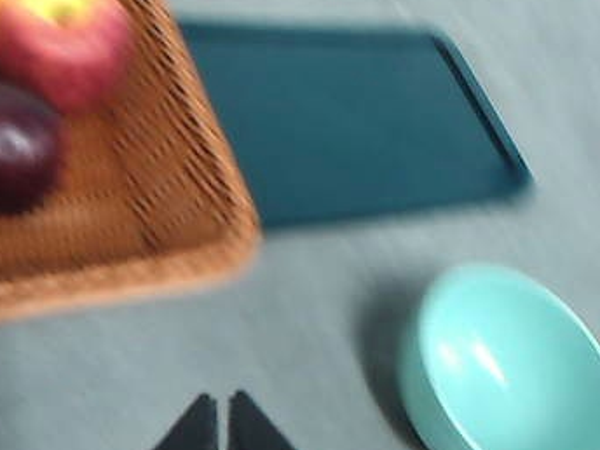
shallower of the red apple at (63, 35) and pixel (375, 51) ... the red apple at (63, 35)
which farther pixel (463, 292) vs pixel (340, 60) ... pixel (340, 60)
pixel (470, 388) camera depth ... 46.1 cm
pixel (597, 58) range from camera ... 74.1 cm
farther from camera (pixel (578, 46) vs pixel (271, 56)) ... pixel (578, 46)
